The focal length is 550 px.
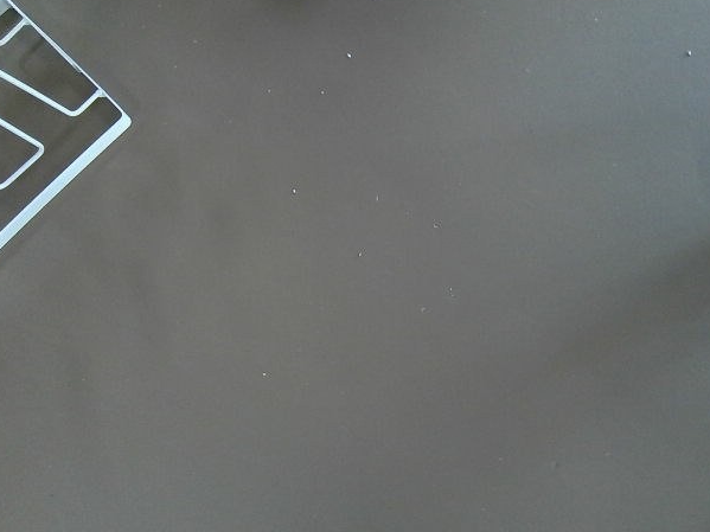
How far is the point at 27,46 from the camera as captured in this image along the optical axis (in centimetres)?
39.9

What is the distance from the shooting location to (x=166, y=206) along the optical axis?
1.295 ft

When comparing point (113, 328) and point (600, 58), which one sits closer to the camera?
point (113, 328)

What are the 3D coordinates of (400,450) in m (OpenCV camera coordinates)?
(0.031, 0.130, 0.386)

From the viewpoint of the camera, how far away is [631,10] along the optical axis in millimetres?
427

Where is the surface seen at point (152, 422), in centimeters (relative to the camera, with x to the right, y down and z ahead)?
(-14.0, 10.9, 38.0)

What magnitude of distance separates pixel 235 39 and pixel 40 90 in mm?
145

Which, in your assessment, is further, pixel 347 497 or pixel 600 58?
pixel 600 58

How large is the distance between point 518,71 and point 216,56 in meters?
0.226

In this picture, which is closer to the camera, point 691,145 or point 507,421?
point 507,421

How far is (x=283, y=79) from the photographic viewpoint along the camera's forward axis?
0.408 metres

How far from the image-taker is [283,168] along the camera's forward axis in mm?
402

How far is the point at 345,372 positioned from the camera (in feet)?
1.277

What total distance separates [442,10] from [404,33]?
0.115 ft

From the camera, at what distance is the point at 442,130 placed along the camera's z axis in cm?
41.0

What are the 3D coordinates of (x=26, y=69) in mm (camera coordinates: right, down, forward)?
(-239, -143, 398)

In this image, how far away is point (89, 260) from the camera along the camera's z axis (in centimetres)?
38.9

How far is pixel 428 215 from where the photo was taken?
40.3 cm

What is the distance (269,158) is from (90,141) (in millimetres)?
129

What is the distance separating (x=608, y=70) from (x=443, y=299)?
8.51 inches

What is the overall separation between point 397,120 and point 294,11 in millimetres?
113
